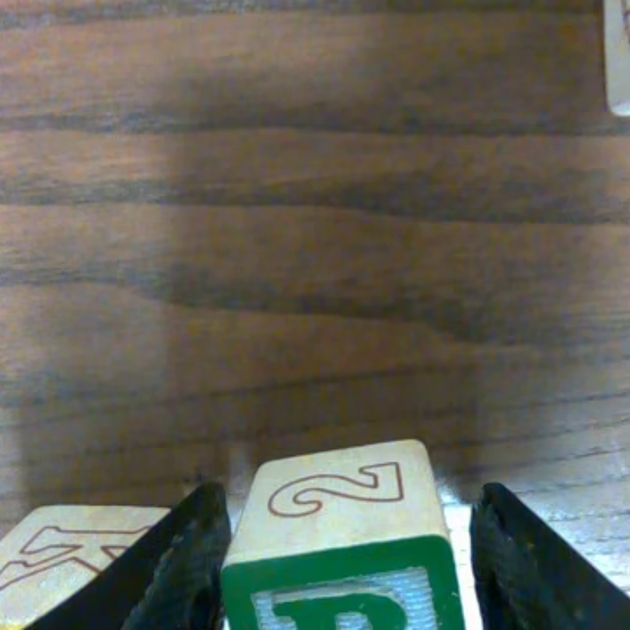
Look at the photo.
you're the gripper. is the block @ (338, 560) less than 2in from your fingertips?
yes
